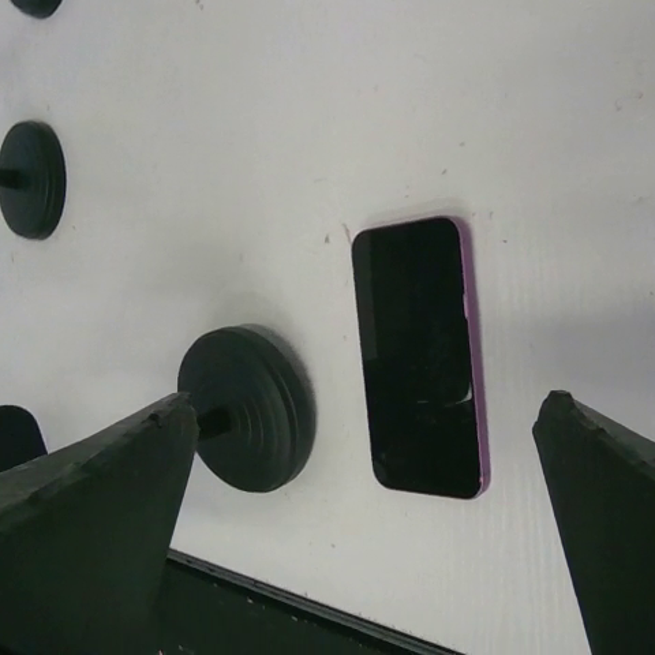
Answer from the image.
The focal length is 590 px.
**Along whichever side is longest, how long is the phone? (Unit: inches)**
around 6 inches

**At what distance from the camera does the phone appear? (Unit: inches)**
It's 12 inches away.

